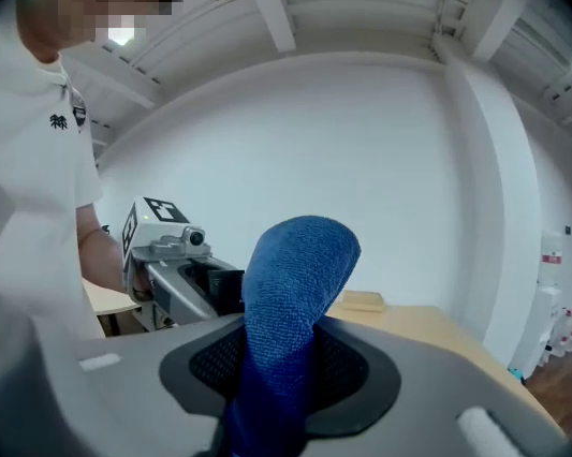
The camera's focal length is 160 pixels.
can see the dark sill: no
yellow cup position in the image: not in this picture
blue cloth pixel: 293,318
farthest of the spot at 173,165 and the spot at 245,236: the spot at 173,165
the spot at 206,93 range from camera: 1.274 m
